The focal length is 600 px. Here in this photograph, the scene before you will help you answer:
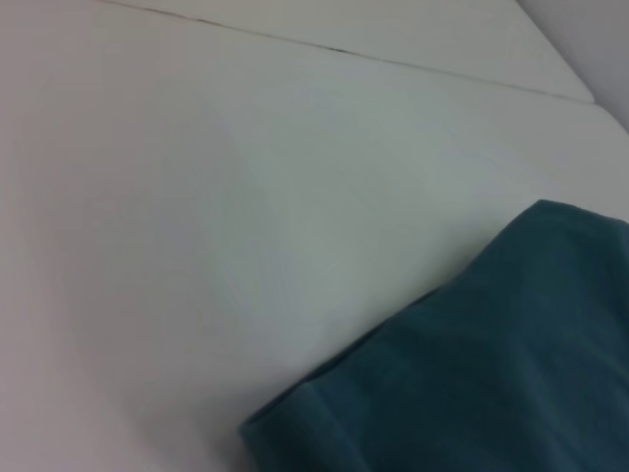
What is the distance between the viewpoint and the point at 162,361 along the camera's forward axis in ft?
0.668

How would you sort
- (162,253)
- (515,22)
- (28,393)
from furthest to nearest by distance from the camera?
(515,22)
(162,253)
(28,393)

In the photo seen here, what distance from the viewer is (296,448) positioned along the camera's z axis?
0.200m

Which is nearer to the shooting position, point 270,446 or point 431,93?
point 270,446

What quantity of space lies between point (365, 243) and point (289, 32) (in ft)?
0.560

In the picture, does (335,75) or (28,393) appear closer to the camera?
(28,393)

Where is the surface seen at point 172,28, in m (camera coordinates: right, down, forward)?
(-0.076, -0.111, 0.327)

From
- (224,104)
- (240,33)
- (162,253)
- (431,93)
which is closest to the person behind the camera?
(162,253)

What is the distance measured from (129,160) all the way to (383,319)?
13.2 centimetres

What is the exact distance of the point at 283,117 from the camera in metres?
0.335

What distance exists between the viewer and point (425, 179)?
15.14 inches

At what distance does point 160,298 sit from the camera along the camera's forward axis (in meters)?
0.218

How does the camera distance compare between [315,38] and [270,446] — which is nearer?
[270,446]

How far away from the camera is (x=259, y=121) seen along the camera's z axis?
12.58 inches

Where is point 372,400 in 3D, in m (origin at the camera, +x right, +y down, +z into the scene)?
(0.022, 0.063, 0.233)

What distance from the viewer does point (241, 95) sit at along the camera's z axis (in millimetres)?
325

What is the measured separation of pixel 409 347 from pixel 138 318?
111 millimetres

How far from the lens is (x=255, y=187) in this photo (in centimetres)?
28.5

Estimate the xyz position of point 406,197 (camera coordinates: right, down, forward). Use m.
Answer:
(0.054, -0.023, 0.358)

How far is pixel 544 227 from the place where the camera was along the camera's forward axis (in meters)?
0.319

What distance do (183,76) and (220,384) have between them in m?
0.167

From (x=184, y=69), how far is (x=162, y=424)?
189 mm

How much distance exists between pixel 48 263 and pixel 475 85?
0.432 meters
